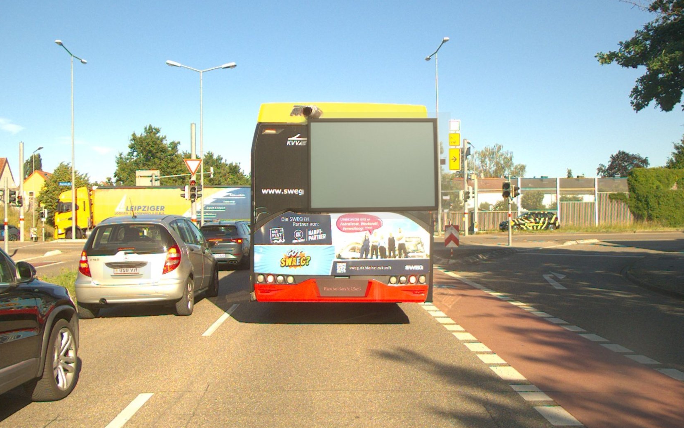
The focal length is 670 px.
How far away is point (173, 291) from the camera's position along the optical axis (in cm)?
1028

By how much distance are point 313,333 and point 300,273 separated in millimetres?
785

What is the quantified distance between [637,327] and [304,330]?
15.9 ft

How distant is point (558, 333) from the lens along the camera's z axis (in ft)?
29.8

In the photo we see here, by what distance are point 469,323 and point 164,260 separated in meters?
4.73

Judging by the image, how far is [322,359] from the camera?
351 inches

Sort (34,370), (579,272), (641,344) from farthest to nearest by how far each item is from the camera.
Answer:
(579,272) > (641,344) > (34,370)

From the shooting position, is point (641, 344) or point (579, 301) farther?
point (579, 301)

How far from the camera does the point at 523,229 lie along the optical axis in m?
46.2

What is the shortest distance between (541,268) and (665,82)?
7292 millimetres

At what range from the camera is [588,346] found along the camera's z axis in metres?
8.19

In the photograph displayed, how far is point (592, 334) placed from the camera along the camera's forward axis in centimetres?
900

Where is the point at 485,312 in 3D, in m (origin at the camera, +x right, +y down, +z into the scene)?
(2.38, 1.56, 11.06)

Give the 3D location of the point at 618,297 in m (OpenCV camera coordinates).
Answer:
(5.55, 1.59, 13.33)

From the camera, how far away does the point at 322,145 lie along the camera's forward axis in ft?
29.6

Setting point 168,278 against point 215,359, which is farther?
point 168,278

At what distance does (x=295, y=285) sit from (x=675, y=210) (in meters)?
64.4

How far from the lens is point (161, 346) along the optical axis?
818cm

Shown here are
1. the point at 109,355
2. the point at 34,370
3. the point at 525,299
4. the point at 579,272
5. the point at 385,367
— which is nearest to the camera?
the point at 34,370

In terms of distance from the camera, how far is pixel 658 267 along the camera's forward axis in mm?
18931

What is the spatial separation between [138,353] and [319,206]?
292 centimetres

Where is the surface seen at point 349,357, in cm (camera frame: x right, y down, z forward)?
(8, 155, 755)

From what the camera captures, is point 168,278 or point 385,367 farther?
point 168,278
